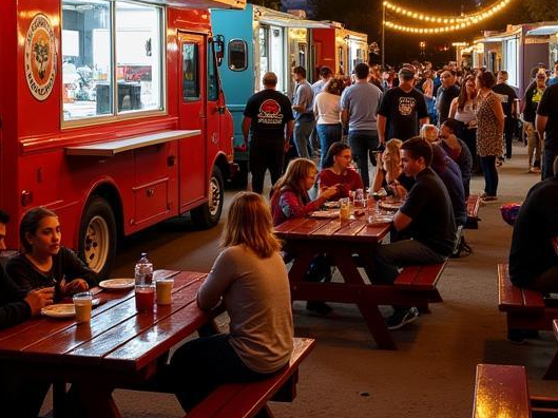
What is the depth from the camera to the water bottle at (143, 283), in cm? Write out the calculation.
Opposite edges: (144, 253), (144, 313)
True size across the line of sight ~ 30.2 cm
Size in the image = 313 - 253 = 60 px
Focal length ~ 910 px
Depth = focal length * true size / size in the image = 910 * 30.2 / 60 = 458.0 cm
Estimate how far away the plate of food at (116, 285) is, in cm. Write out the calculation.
Opposite edges: (98, 284), (134, 284)
True size across the line of sight ~ 19.9 cm
Size in the image = 134 - 98 = 36 px
Depth = focal length * true size / size in the image = 910 * 19.9 / 36 = 503.0 cm
